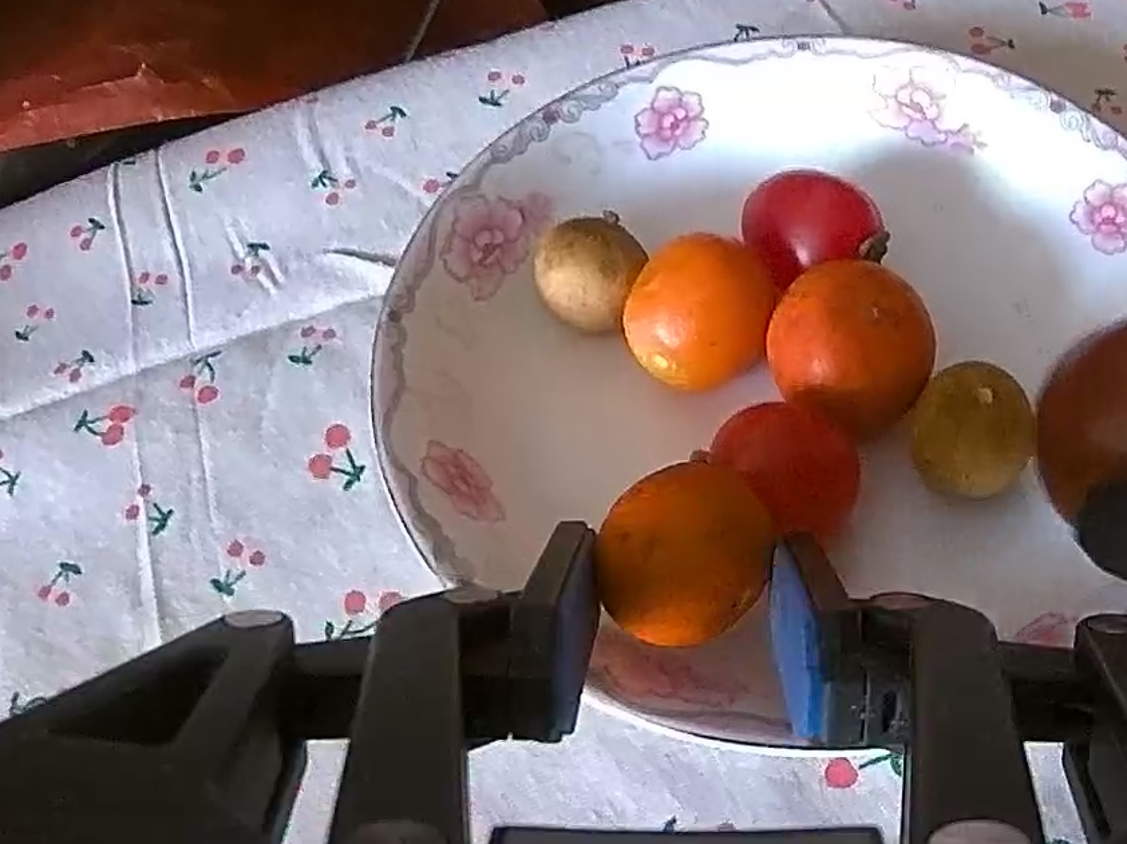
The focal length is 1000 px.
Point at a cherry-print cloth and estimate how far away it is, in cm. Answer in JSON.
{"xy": [86, 426], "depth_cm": 22.1}
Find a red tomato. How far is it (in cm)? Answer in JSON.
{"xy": [799, 462], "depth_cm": 17.6}
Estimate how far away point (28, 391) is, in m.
0.23
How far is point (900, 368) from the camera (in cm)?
18.9
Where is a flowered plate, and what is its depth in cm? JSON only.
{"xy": [1029, 220], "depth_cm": 23.2}
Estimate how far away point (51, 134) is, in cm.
25.9
